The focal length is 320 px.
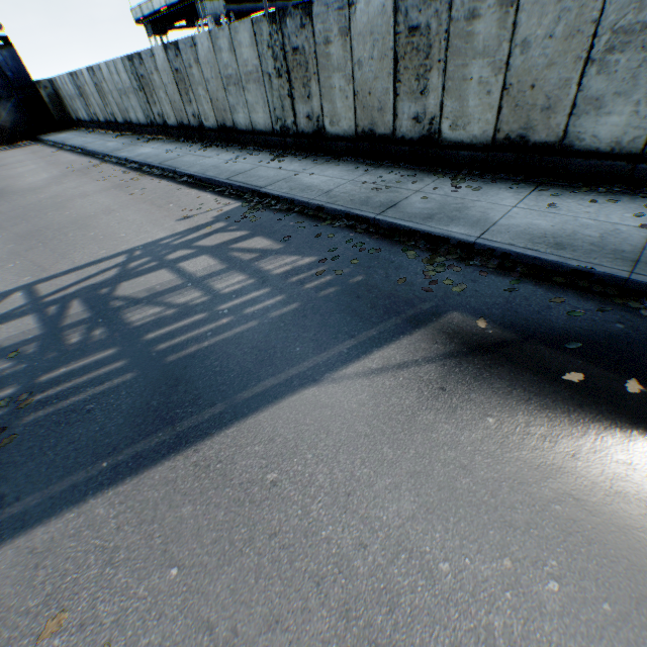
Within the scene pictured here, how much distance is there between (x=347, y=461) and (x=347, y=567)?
29.6 inches

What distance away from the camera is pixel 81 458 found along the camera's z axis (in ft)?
10.4

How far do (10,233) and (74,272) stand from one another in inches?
179

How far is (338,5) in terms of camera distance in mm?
7410

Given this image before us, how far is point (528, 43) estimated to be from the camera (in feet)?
18.3

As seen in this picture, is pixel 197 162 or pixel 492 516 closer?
pixel 492 516

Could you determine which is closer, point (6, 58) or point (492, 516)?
point (492, 516)

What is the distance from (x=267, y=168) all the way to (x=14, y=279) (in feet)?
22.1

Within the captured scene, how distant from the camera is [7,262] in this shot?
723 cm

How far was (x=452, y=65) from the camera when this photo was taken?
21.3 ft

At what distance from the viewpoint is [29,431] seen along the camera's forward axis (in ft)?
11.5

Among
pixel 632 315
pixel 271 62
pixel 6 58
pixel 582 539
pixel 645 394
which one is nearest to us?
pixel 582 539

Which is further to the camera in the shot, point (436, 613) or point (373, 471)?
point (373, 471)

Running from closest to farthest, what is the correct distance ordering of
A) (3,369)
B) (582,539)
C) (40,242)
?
(582,539)
(3,369)
(40,242)

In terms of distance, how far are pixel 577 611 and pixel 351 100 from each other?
9993 mm

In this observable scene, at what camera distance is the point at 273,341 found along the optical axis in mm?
4105

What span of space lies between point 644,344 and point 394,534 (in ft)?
10.7

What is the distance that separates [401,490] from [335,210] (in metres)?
5.59

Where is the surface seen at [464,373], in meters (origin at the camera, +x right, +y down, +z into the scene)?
(1.46, 0.52, 3.35)

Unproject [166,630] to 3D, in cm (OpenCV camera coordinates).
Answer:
(-102, 200, 210)

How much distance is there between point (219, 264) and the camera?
19.3ft

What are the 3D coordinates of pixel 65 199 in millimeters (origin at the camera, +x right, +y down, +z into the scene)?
(-8583, -4115, 10750)

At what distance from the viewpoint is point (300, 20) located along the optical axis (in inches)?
324
